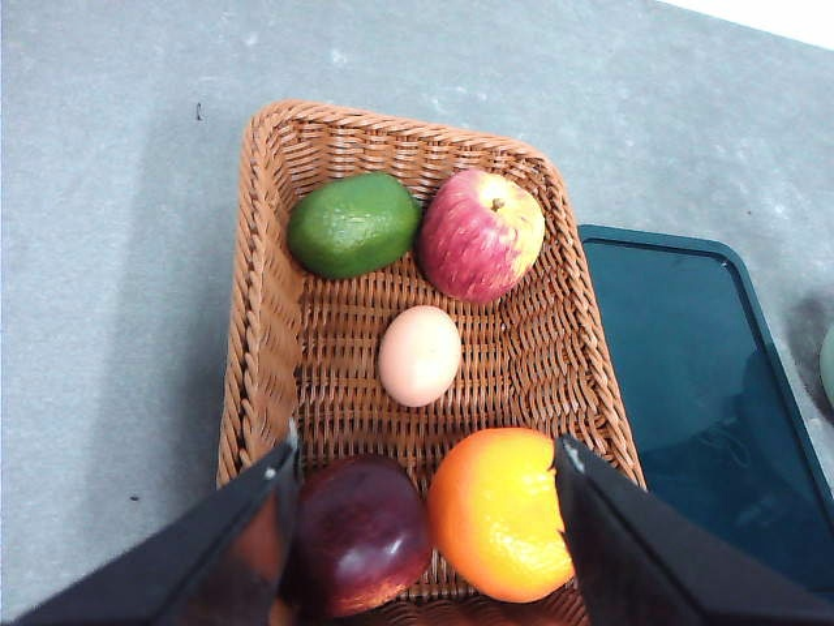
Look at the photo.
The true width of the egg is 4.4 centimetres.
Given the apple at column 482, row 234 and the orange, the farther one from the lens is the apple.
The camera's distance to the egg comes out to 31.2 centimetres.
The physical width of the apple at column 482, row 234 comes out to 6.8 centimetres.
The green fruit at column 357, row 222 measures 5.2 centimetres across.
The object referred to as the green fruit at column 357, row 222 is roughly 7.7 centimetres long.
The camera's distance to the green fruit at column 357, row 222 comes out to 31.7 centimetres.
